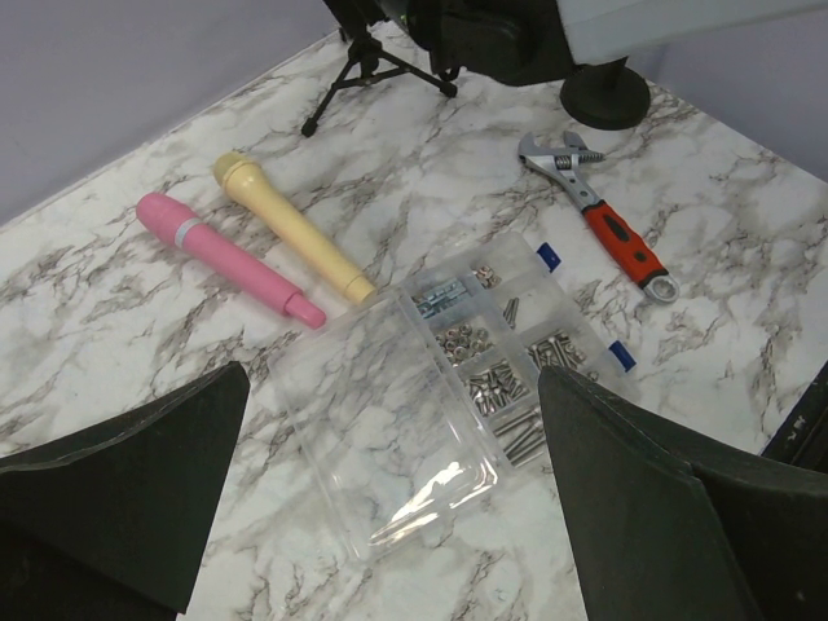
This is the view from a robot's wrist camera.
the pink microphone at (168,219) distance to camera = 50.7 cm.
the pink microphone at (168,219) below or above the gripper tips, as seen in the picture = Above.
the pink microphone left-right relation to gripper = Left.
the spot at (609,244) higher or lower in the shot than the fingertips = Higher.
